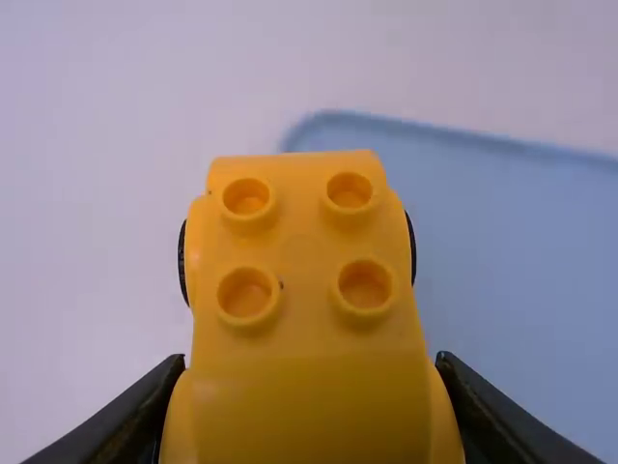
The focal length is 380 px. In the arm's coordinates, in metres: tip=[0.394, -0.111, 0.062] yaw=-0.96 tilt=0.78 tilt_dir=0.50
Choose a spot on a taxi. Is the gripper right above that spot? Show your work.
Taxi: at (304, 309)
Spot straight below the gripper: (312, 375)
Offset right in the picture ≈ -0.004 m
Offset up in the picture ≈ 0.013 m
Picture right, in the arm's axes = (cos(yaw), sin(yaw)) = (cos(-0.96), sin(-0.96)) = (0.574, -0.819)
Picture up, in the arm's axes = (-sin(yaw), cos(yaw)) = (0.819, 0.574)
Move = offset right × picture right + offset up × picture up = -0.004 × (0.574, -0.819) + 0.013 × (0.819, 0.574) = (0.008, 0.011) m
Target = tip + move = (0.394, -0.111) + (0.008, 0.011) = (0.402, -0.100) m
Length of the move = √(0.008² + 0.011²) = 0.014 m
Lined up (within 0.02 m)? 0.014 < 0.02, so yes
